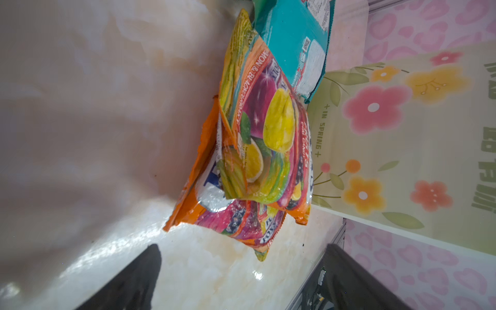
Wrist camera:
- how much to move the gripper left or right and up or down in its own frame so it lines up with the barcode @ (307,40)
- Right: 7.8 cm / up: 10.8 cm
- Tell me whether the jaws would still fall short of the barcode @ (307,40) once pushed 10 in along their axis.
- No
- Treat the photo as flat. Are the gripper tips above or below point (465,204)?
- Below
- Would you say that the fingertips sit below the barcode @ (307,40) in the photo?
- Yes
